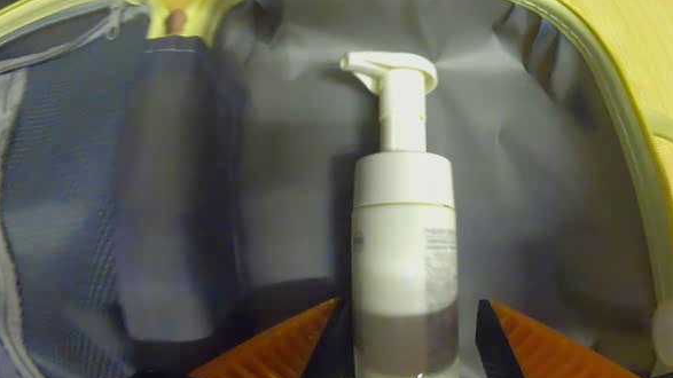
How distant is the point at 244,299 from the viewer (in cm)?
16.0

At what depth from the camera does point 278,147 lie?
0.183 m

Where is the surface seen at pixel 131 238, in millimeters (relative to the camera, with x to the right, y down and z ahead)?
(-73, 21, 114)

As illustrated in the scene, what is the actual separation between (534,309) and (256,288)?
5.58 inches

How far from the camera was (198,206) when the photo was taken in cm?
13.3

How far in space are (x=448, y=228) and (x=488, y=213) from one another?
58 mm

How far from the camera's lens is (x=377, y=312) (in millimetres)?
130

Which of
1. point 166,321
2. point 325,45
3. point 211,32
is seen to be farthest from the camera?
point 325,45

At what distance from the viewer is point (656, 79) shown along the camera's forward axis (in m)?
0.252

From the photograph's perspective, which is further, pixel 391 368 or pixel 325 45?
pixel 325 45

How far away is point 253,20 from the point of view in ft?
0.572

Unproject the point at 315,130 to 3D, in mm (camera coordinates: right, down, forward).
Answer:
(-11, -34, 187)

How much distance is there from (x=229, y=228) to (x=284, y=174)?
0.041m

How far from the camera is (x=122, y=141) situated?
4.77 inches

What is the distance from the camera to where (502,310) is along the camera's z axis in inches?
4.91

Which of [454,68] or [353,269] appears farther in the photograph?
[454,68]

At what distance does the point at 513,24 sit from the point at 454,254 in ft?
0.524

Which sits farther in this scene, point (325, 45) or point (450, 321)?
point (325, 45)

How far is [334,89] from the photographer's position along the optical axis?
0.194m

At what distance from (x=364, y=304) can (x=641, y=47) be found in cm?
40.9

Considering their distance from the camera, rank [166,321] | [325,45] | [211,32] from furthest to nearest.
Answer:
[325,45] > [211,32] > [166,321]

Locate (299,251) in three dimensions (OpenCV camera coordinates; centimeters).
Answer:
(-1.8, 3.3, 17.1)

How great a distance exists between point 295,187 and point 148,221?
7.9 centimetres
